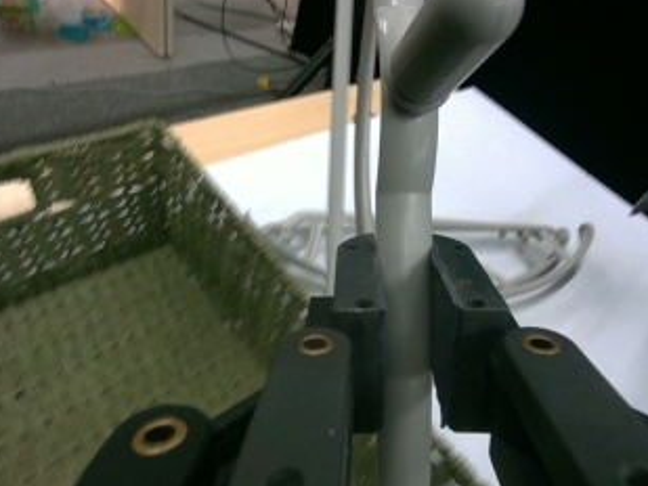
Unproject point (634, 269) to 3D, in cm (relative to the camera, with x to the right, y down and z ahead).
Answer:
(40.9, 3.5, 56.3)

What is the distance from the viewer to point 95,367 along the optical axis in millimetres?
334

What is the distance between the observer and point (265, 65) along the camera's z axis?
73.11 inches

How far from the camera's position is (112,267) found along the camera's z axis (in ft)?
1.27

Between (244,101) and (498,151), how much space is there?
120.3 centimetres

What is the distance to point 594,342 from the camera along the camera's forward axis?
46.5cm

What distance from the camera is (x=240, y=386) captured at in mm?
346

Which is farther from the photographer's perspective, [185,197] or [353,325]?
[185,197]

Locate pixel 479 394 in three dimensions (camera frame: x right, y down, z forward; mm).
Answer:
(27, 27, 78)

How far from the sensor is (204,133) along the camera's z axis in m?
0.56

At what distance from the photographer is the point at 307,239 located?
464 millimetres

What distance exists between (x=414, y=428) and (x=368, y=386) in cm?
2.5

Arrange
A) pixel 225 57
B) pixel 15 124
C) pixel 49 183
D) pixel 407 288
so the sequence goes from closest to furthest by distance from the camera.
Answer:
pixel 407 288, pixel 49 183, pixel 15 124, pixel 225 57

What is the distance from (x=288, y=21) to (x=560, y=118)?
1.30 meters

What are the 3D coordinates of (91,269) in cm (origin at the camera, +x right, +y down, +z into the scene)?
(-18.5, 2.1, 38.1)

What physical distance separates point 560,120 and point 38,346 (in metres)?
1.17

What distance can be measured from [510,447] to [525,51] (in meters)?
1.27

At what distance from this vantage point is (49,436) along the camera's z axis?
0.984 feet

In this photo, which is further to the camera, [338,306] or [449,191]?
[449,191]

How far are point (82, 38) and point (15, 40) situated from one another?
0.20 m

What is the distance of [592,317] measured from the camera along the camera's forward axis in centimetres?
48.8

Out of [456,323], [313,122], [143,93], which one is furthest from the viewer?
[143,93]
